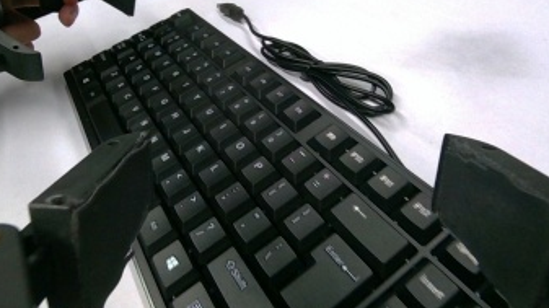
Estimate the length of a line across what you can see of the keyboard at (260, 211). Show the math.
Physical span ~ 12.7 cm
Edges: (145, 287), (369, 141)
Span in the image = sqrt((369 - 145)**2 + (287 - 141)**2) = 267 px
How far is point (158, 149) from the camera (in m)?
0.21
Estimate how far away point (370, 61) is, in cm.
25.9
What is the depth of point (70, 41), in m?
0.38
